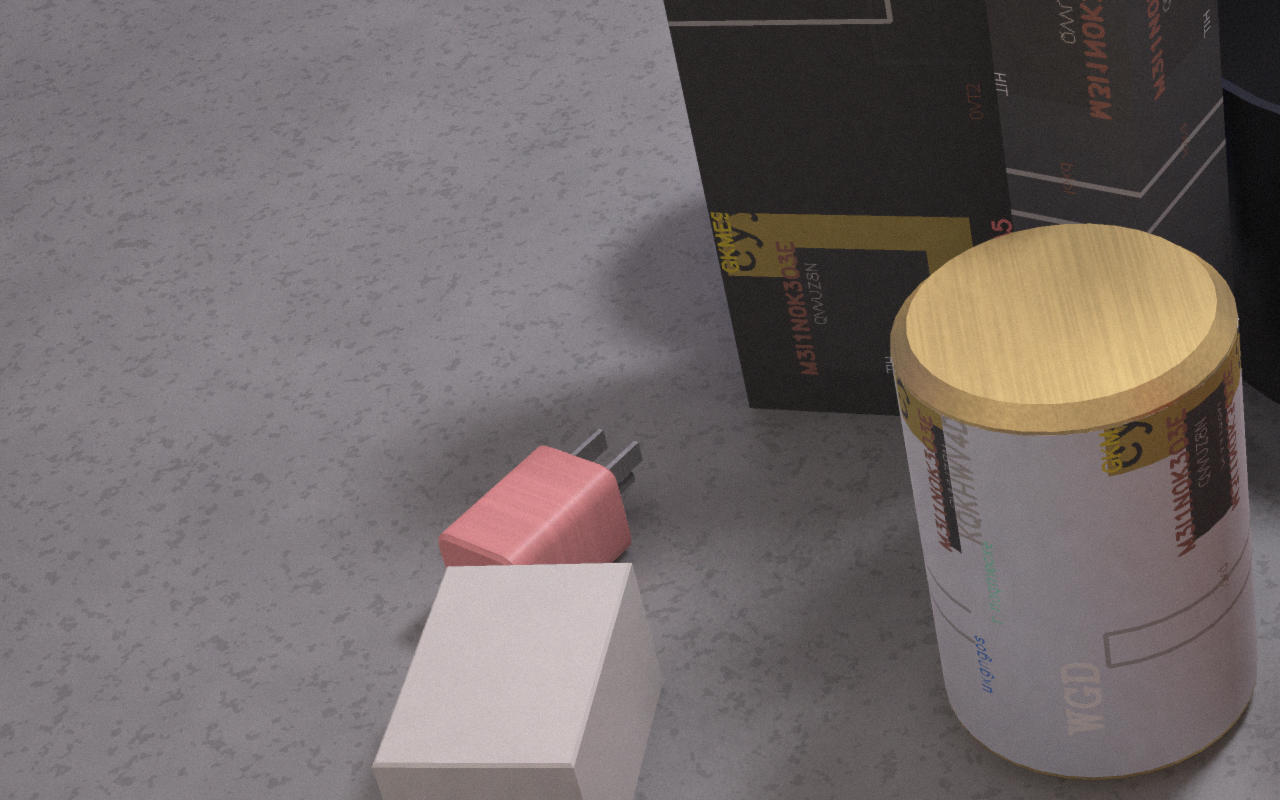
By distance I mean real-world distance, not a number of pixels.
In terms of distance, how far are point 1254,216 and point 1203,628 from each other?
135mm

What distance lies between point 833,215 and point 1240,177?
106 mm

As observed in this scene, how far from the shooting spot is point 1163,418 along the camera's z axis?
1.589 feet

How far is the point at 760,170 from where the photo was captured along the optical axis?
632mm

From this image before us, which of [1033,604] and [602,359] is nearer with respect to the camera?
[1033,604]

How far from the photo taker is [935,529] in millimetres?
524

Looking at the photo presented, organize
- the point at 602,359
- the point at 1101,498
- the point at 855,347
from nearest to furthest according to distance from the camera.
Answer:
the point at 1101,498 → the point at 855,347 → the point at 602,359

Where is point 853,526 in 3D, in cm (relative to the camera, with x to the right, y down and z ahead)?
(5.7, 3.4, 63.6)

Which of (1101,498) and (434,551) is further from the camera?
(434,551)

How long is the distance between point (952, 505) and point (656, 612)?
133 mm

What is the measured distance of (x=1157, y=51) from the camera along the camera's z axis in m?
0.544

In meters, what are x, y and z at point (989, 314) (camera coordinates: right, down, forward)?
(0.075, -0.018, 0.512)

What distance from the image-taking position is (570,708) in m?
0.540

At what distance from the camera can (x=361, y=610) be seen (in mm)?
648

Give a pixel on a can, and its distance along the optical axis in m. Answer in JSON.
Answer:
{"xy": [1082, 496], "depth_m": 0.492}

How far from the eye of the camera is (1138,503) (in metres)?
0.494

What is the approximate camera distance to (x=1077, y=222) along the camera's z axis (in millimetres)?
570

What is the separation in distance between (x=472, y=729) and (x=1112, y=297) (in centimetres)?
17.3
